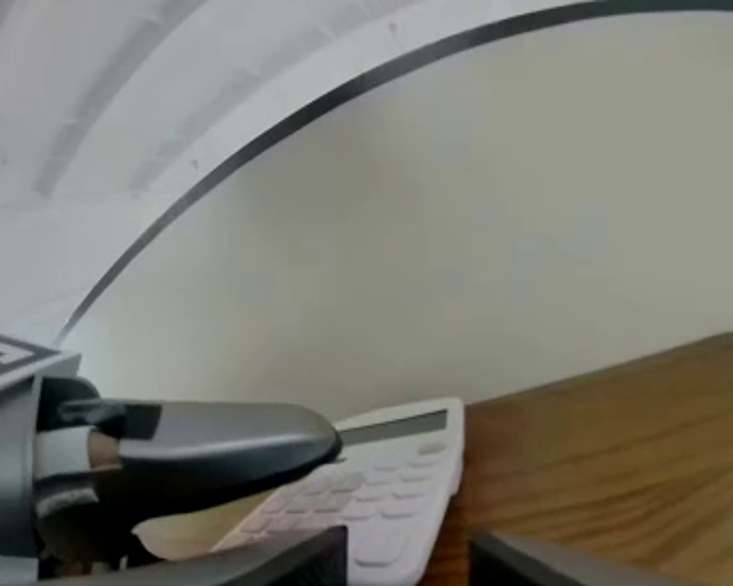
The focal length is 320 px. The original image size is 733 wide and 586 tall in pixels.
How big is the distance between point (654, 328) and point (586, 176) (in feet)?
0.397

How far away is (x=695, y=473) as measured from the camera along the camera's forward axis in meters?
0.088

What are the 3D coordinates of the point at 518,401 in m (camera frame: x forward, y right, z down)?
(0.215, 0.114, 0.078)

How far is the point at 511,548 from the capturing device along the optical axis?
0.063 metres

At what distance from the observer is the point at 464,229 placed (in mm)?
217

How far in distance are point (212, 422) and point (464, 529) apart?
130 mm

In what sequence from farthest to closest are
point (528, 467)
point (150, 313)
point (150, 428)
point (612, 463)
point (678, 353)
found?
1. point (150, 313)
2. point (678, 353)
3. point (528, 467)
4. point (612, 463)
5. point (150, 428)

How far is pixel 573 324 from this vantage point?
20.4cm

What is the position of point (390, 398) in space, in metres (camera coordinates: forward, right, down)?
(0.259, 0.019, 0.088)

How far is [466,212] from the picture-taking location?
8.45 inches

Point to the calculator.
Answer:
(372, 497)

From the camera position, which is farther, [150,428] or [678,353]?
[678,353]

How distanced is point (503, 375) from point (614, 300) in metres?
0.099

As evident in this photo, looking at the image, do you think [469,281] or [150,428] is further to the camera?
[469,281]

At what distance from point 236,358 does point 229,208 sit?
13.5 cm

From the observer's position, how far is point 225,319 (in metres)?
0.293

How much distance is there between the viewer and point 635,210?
17.8 centimetres

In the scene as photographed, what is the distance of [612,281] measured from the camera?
0.625 feet
